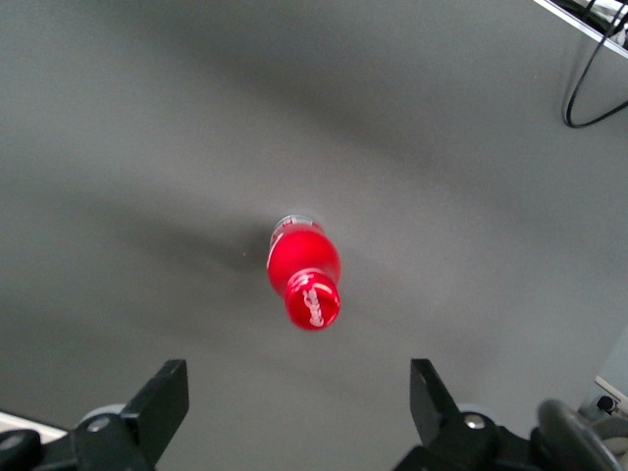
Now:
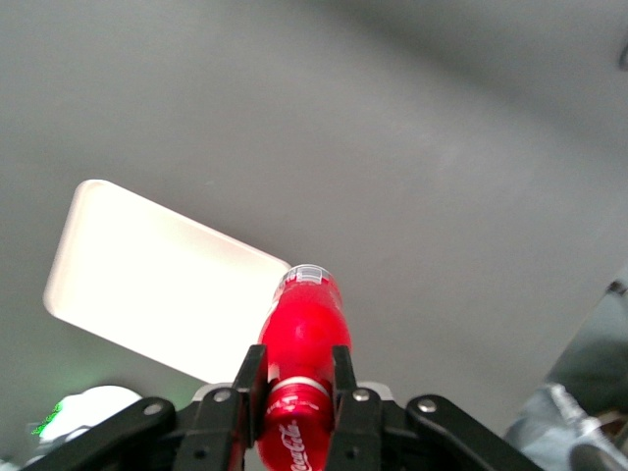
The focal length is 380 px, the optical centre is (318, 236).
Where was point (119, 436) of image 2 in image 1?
on the gripper
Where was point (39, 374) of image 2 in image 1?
out of view
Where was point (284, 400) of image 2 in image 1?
moved
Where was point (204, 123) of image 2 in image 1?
out of view
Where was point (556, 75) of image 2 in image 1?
[490, 120]
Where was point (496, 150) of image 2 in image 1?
[411, 230]
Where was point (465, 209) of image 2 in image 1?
[372, 319]
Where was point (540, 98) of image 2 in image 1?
[469, 153]
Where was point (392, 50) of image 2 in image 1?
[238, 78]
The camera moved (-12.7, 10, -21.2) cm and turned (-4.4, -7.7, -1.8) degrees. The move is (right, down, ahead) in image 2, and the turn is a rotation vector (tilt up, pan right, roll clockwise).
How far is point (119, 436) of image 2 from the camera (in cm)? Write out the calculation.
Match in image 1: it moves with the camera, so can't triangulate
Depth ≈ 9.2 cm
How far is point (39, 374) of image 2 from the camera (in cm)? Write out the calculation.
Match in image 1: out of view, so can't triangulate
Depth ≈ 67.5 cm
